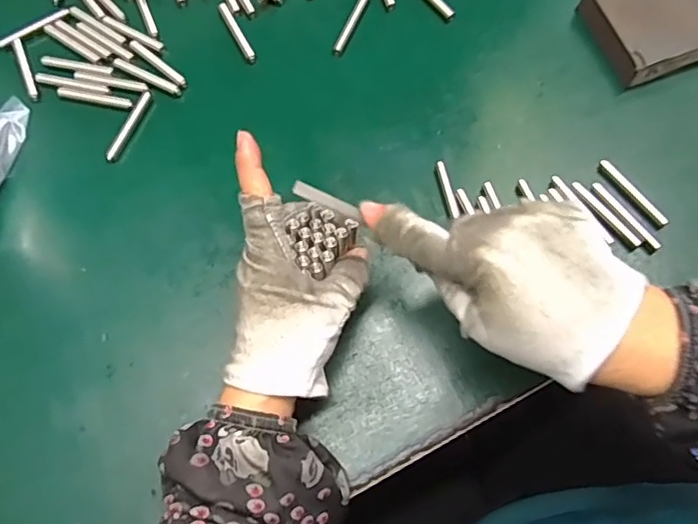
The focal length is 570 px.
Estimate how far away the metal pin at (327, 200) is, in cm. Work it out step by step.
Edges: (292, 185), (361, 216)
Actual size ≈ 4.1 cm
Size in pixels = √((361 − 292)² + (216 − 185)²) = 76 px
Depth = focal length × actual size / size in pixels = 570 × 4.1 / 76 = 30.8 cm
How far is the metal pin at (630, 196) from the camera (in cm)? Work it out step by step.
Edges: (599, 162), (664, 226)
Actual size ≈ 6.1 cm
Size in pixels = √((664 − 599)² + (226 − 162)²) = 91 px
Depth = focal length × actual size / size in pixels = 570 × 6.1 / 91 = 38.2 cm
